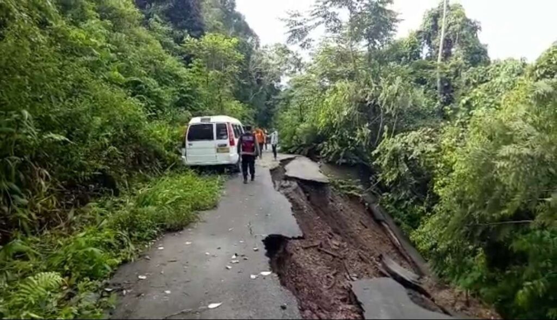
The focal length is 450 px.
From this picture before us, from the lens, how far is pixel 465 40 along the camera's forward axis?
1015 inches

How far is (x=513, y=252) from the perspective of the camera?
7.04 m

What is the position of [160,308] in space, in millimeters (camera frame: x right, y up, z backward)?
(-1249, -1580, -4719)

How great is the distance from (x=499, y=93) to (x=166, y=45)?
18.3 meters

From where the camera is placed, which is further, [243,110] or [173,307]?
[243,110]

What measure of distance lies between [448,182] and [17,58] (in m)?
8.38

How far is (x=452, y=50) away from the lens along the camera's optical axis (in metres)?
26.7

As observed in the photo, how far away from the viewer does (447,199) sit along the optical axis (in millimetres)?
8070

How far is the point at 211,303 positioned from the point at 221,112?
1937 cm

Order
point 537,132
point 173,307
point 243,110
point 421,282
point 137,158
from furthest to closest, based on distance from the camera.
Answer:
point 243,110 > point 137,158 > point 421,282 > point 537,132 > point 173,307

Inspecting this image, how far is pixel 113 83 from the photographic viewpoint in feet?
43.7

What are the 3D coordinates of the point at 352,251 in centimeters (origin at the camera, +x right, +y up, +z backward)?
(164, -203, -984)

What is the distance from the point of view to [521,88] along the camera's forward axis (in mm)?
9078

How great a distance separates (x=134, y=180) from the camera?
33.8ft

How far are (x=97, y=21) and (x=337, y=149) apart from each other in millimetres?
10496

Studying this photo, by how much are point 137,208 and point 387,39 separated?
809 inches

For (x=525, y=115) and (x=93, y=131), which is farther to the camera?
(x=93, y=131)

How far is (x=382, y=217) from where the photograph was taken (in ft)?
45.9

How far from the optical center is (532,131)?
6145 millimetres

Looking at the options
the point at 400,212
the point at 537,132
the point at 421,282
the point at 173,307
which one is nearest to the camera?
the point at 173,307

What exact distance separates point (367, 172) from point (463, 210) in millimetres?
11415

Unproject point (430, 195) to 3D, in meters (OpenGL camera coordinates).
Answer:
(4.56, -1.08, -13.35)

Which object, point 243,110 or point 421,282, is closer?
point 421,282
